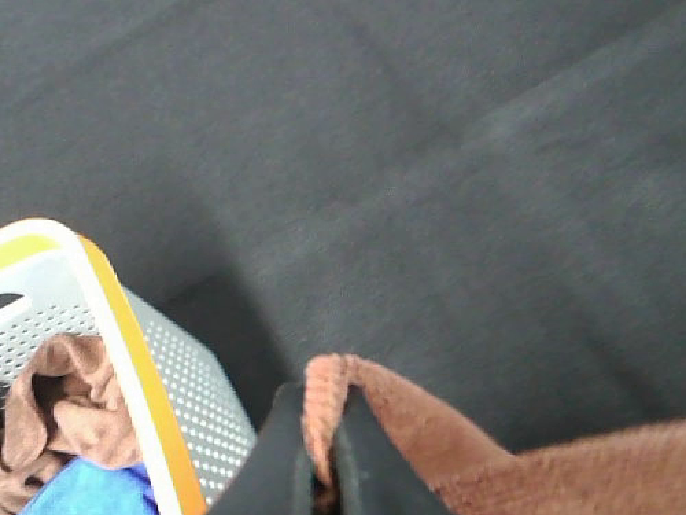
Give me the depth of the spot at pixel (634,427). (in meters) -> 0.421
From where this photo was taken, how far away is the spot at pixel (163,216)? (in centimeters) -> 60.1
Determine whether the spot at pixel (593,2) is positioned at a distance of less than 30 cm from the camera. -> No
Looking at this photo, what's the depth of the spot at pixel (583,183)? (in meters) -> 0.497
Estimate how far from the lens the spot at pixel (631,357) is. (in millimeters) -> 439
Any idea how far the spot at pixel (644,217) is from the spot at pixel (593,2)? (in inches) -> 7.8
